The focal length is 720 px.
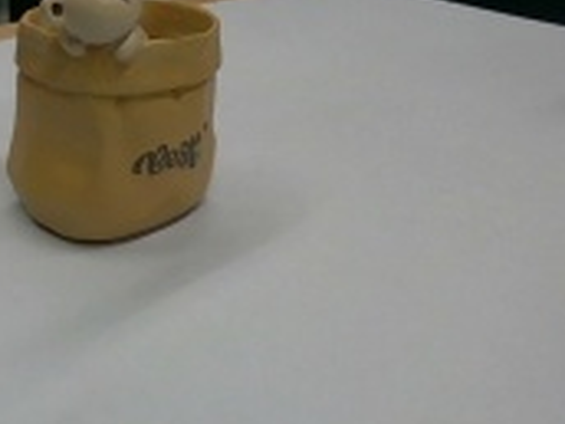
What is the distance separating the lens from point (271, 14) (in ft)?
2.033

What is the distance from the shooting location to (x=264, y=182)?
1.100 ft

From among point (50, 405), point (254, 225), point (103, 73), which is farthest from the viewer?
point (254, 225)

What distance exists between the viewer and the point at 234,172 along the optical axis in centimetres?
34.1

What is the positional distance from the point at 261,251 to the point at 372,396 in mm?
83

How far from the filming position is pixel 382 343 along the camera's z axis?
241mm

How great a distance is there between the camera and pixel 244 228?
0.973 feet

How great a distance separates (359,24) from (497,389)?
0.439m

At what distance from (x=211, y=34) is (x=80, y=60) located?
5.4cm

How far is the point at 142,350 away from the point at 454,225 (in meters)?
0.158

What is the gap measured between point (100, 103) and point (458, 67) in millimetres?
346

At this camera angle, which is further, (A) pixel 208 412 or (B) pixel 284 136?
(B) pixel 284 136

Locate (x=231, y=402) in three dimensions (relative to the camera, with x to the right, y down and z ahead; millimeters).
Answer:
(-15, 55, 207)

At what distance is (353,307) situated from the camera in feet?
0.841

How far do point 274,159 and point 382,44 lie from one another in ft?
0.798

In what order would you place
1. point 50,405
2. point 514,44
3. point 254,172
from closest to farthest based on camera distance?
point 50,405, point 254,172, point 514,44

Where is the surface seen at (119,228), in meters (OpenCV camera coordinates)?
(-0.062, 0.006, 0.267)

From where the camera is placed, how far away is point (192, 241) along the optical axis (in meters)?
0.281

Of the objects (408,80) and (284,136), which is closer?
(284,136)

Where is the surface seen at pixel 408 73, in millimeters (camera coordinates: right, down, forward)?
(84, -94, 502)

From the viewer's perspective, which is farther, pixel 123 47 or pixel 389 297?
pixel 389 297

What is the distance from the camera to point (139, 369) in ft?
0.699

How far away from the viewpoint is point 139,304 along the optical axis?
0.791ft
